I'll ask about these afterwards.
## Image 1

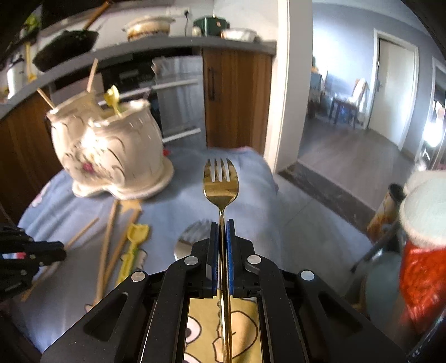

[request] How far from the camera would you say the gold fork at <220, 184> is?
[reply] Around 131 millimetres.
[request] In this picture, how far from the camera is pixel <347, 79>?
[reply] Around 2026 millimetres.
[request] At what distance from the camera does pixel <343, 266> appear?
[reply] Around 581 millimetres.
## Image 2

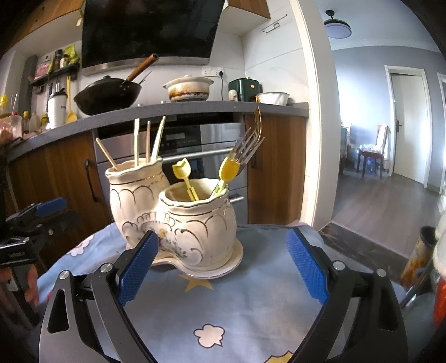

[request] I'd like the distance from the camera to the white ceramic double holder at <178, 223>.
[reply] Around 172 millimetres.
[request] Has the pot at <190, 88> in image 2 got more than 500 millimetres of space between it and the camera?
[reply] Yep.
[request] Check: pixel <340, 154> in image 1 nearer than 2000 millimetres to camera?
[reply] Yep.
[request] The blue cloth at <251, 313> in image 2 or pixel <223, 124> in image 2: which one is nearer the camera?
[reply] The blue cloth at <251, 313> in image 2.
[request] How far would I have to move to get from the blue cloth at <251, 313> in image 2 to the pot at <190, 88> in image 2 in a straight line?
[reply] Around 875 millimetres.
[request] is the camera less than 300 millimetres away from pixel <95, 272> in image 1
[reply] Yep.
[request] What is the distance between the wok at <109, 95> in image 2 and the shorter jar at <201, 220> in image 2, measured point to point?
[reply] Around 727 millimetres.
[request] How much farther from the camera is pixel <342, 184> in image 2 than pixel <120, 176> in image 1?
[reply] 1672 millimetres.
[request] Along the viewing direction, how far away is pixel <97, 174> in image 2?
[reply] Around 471 millimetres.
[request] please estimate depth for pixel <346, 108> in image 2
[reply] Around 2426 millimetres.
